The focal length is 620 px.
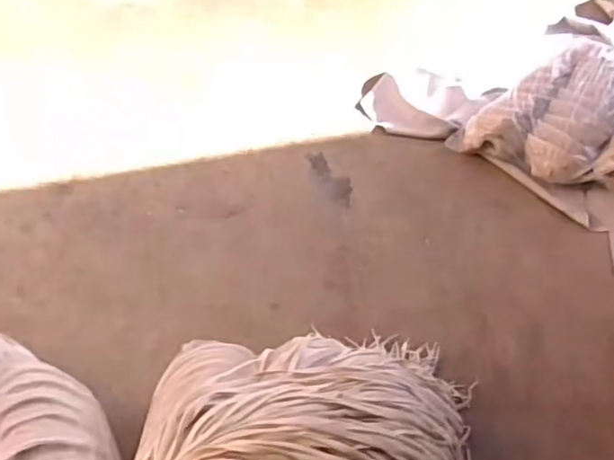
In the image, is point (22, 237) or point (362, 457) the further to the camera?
point (22, 237)

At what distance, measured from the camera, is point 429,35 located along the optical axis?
6.630 ft

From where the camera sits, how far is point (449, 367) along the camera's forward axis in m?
1.079

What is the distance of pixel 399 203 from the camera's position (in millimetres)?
1414

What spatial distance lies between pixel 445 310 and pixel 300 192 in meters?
0.455

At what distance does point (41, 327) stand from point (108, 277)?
0.143 metres

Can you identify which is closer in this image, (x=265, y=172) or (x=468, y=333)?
(x=468, y=333)

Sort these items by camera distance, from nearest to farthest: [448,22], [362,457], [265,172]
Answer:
[362,457], [265,172], [448,22]

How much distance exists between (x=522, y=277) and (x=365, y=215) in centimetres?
37.3

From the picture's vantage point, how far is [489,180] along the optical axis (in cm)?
143.6

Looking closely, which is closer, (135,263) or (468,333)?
(468,333)

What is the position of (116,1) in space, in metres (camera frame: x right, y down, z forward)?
(-0.602, -0.739, 2.120)

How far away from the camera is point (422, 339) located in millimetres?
1116

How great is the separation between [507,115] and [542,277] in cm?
44.4

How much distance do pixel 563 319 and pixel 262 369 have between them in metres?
0.627

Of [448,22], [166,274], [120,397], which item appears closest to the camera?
[120,397]

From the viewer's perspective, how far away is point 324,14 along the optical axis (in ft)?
6.855

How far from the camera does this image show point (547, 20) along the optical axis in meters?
2.103

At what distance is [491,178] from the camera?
1437 millimetres

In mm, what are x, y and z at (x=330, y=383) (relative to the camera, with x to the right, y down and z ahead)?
(32, 193, 777)

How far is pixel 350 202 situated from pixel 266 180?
7.77 inches

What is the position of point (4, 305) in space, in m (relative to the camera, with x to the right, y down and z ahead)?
(-0.546, 0.141, 1.214)

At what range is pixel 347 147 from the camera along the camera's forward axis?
5.110ft
